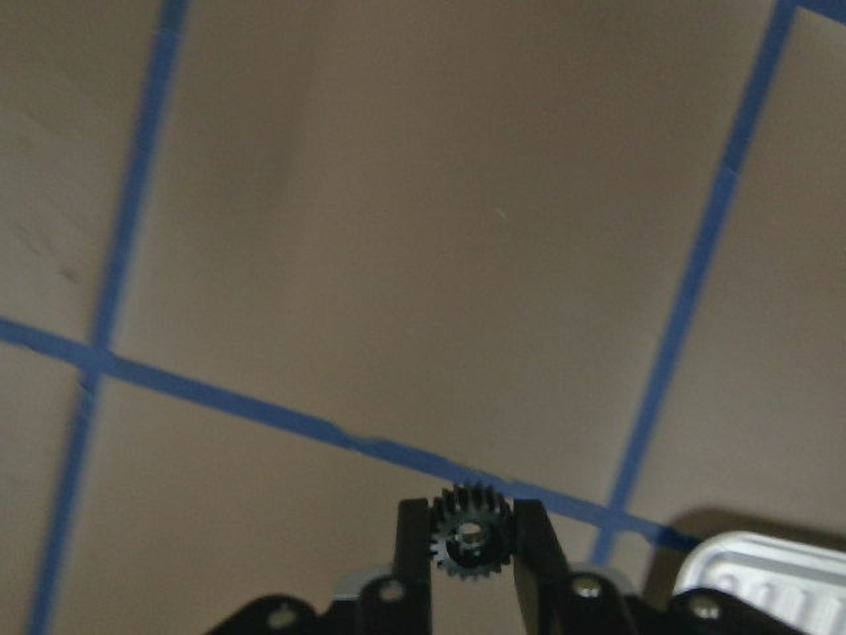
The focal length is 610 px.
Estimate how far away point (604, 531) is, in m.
0.28
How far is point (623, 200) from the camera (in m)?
0.26
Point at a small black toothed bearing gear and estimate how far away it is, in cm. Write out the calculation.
Location: (471, 516)
Opposite edges: (471, 486), (471, 577)
Size in pixels = 577 − 486 = 91 px
True size ≈ 2.2 cm
Distance from the camera = focal length × true size ÷ size in pixels = 610 × 2.2 ÷ 91 = 14.7 cm
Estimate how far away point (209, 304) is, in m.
0.26
